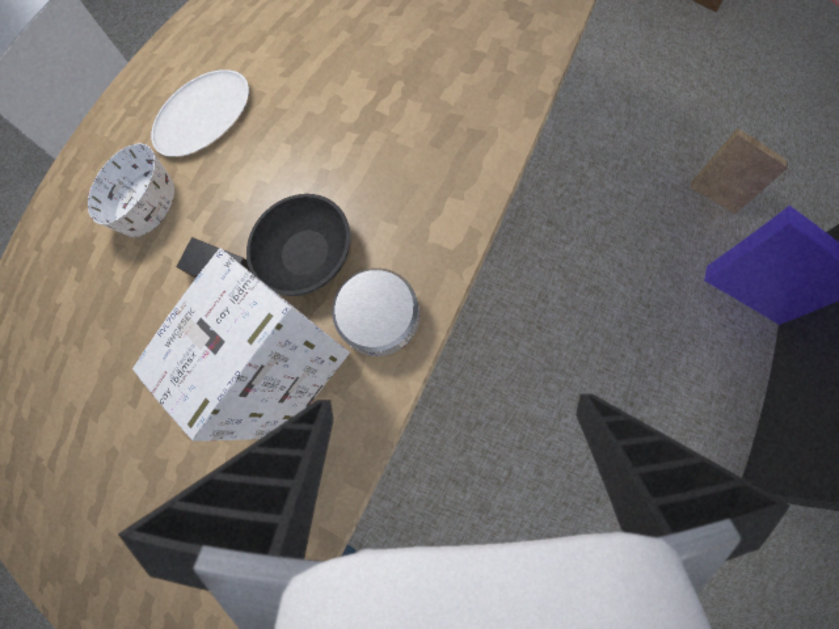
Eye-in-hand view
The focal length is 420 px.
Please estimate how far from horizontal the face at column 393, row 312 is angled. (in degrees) approx. 0°
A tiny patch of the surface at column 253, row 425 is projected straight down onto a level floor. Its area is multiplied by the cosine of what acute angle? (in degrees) approx. 90°
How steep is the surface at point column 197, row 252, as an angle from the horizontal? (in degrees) approx. 0°
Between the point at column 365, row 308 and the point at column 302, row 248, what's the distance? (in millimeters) approx. 120 millimeters
